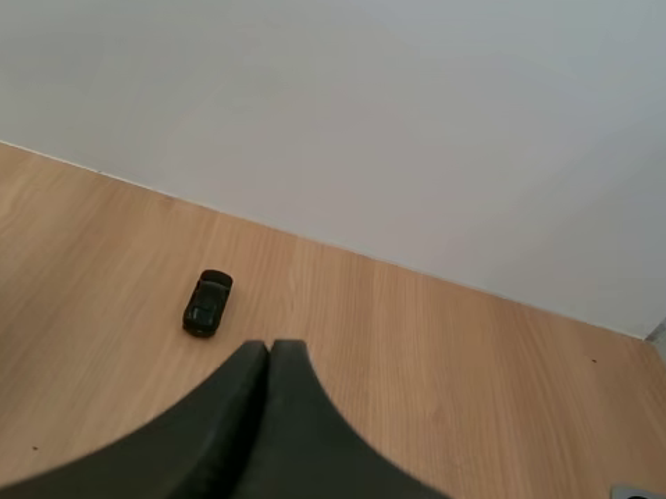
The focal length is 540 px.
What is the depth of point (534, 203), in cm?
50.2
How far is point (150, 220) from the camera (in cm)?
49.5
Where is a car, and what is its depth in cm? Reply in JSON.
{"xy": [207, 302], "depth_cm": 41.7}
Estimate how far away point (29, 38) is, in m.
0.446
